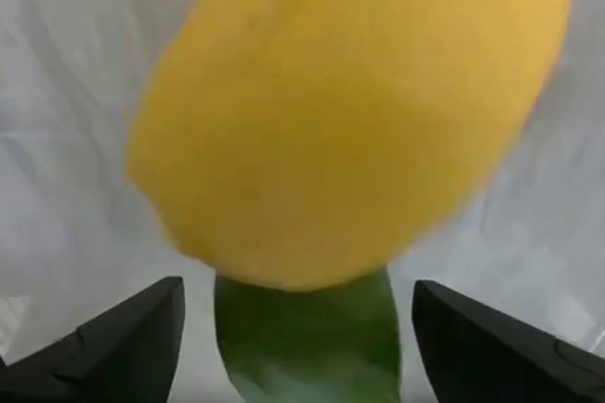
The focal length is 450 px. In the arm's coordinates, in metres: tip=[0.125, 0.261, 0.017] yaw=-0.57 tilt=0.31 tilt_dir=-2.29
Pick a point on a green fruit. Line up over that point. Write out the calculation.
Green fruit: pixel (306, 343)
Spot straight below the gripper: (305, 293)
Error right in the image ≈ 0.000 m
Error up in the image ≈ 0.004 m
Image right, in the arm's axes = (cos(yaw), sin(yaw)) = (cos(-0.57), sin(-0.57)) = (0.842, -0.540)
Image up, in the arm's axes = (-sin(yaw), cos(yaw)) = (0.540, 0.842)
Move = error right * image right + error up * image up = 0.000 * (0.842, -0.540) + 0.004 * (0.540, 0.842) = (0.002, 0.003) m
Target = tip + move = (0.125, 0.261) + (0.002, 0.003) = (0.127, 0.264) m
Distance to move = sqrt(0.002^2 + 0.003^2) = 0.004 m
Lined up before the move (within 0.02 m)? 0.004 < 0.02, so yes
